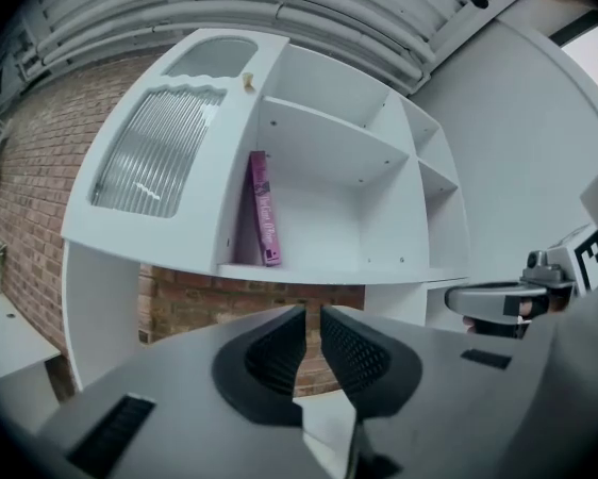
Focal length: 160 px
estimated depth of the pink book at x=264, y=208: 302 millimetres
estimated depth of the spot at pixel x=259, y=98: 230 millimetres
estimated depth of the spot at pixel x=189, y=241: 176 millimetres
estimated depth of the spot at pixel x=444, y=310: 427 millimetres
